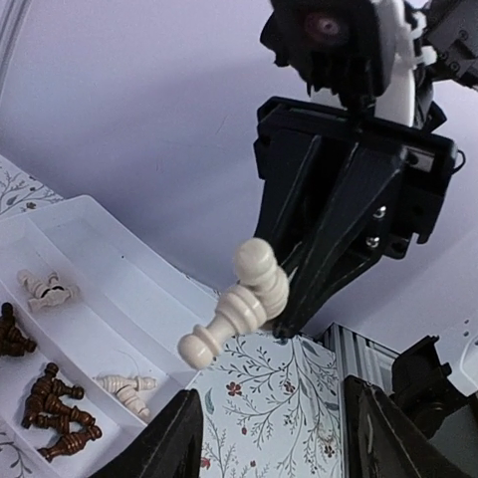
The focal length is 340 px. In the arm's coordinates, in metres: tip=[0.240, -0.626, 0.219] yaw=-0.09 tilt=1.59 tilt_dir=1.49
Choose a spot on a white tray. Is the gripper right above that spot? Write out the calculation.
White tray: pixel (124, 273)
Where the gripper would land: below the picture
Error right in the picture ≈ -0.105 m
Error up in the picture ≈ 0.265 m
Picture right, in the arm's axes = (cos(yaw), sin(yaw)) = (cos(-0.09), sin(-0.09)) = (0.996, -0.090)
Picture up, in the arm's axes = (-sin(yaw), cos(yaw)) = (0.090, 0.996)
Move = error right × picture right + error up × picture up = -0.105 × (0.996, -0.090) + 0.265 × (0.090, 0.996) = (-0.081, 0.273) m
Goal = tip + move = (0.240, -0.626) + (-0.081, 0.273) = (0.159, -0.353) m
Distance to move = √((-0.081)² + 0.273²) = 0.285 m
Lined up (within 0.02 m)? 0.285 ≥ 0.02, so no
